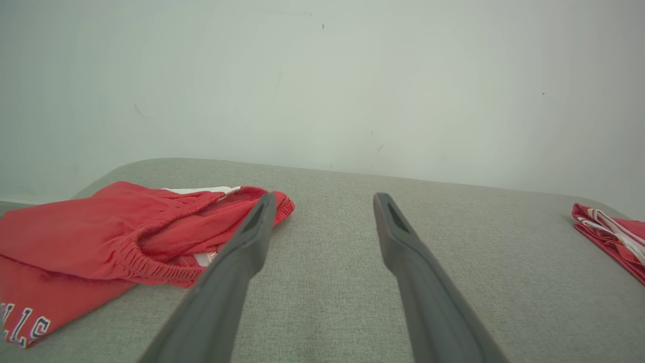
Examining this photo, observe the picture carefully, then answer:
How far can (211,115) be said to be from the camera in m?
0.553

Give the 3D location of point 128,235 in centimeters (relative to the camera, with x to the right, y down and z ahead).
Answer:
(-14.5, 4.7, 18.4)

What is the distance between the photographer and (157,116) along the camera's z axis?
54.7 centimetres

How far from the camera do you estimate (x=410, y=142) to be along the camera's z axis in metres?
0.613

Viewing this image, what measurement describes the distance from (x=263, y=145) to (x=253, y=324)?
1.489 ft

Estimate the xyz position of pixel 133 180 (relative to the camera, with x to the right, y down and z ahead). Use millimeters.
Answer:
(-268, 9, 352)

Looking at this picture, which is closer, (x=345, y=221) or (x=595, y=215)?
(x=345, y=221)

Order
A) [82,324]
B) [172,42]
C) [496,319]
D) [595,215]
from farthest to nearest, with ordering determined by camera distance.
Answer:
[172,42] → [595,215] → [496,319] → [82,324]

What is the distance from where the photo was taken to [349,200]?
34.8 cm

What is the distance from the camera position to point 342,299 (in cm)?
21.2

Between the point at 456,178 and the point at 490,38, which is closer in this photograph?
the point at 490,38

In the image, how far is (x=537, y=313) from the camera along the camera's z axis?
22.4 centimetres

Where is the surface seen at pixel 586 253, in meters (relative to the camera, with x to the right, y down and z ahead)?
(0.364, 0.109, 0.317)

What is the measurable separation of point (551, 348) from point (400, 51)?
0.518 meters

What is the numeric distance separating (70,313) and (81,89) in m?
0.556

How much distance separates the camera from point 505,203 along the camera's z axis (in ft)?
1.392

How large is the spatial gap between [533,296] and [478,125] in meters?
0.470

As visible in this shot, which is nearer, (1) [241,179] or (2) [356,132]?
(1) [241,179]

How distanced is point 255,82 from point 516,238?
1.742ft

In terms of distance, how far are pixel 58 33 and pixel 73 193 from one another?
0.392 metres

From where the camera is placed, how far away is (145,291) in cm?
19.8

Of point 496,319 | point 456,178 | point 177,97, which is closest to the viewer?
point 496,319

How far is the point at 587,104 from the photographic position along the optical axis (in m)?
0.591
